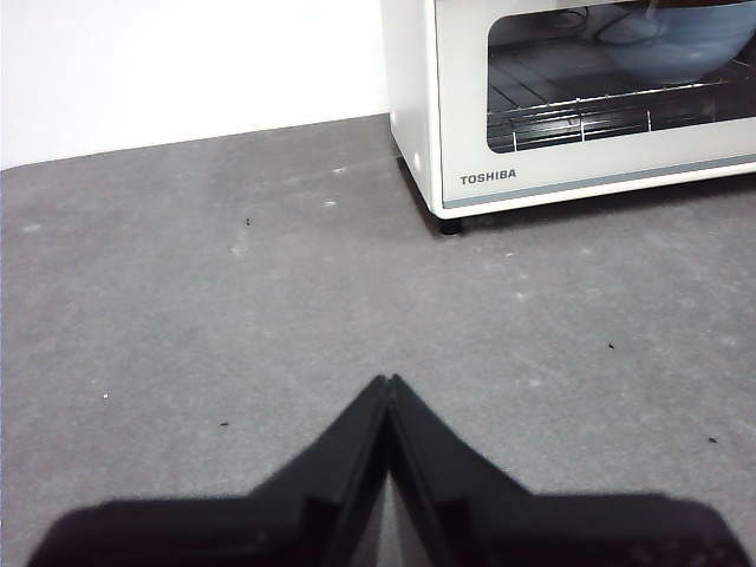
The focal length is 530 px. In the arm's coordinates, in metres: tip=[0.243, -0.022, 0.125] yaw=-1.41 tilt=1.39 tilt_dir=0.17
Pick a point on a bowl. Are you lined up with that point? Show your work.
Bowl: pixel (679, 34)
Going straight down, the gripper lands: below the image
Gap right in the image: about 0.201 m
Gap up in the image: about 0.306 m
Image right, in the arm's axes = (cos(yaw), sin(yaw)) = (cos(-1.41), sin(-1.41)) = (0.160, -0.987)
Image up, in the arm's axes = (-sin(yaw), cos(yaw)) = (0.987, 0.160)
Move = gap right * image right + gap up * image up = 0.201 * (0.160, -0.987) + 0.306 * (0.987, 0.160) = (0.334, -0.149) m
Goal = tip + move = (0.243, -0.022) + (0.334, -0.149) = (0.577, -0.171) m
Length of the move = sqrt(0.334^2 + (-0.149)^2) = 0.366 m
Lined up (within 0.02 m)? 0.366 >= 0.02, so no
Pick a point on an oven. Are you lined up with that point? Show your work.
Oven: pixel (567, 105)
Going straight down, the gripper lands: below the image
Gap right in the image: about 0.126 m
Gap up in the image: about 0.295 m
Image right, in the arm's axes = (cos(yaw), sin(yaw)) = (cos(-1.41), sin(-1.41)) = (0.160, -0.987)
Image up, in the arm's axes = (-sin(yaw), cos(yaw)) = (0.987, 0.160)
Move = gap right * image right + gap up * image up = 0.126 * (0.160, -0.987) + 0.295 * (0.987, 0.160) = (0.311, -0.077) m
Goal = tip + move = (0.243, -0.022) + (0.311, -0.077) = (0.554, -0.099) m
Length of the move = sqrt(0.311^2 + (-0.077)^2) = 0.320 m
Lined up (within 0.02 m)? 0.320 >= 0.02, so no
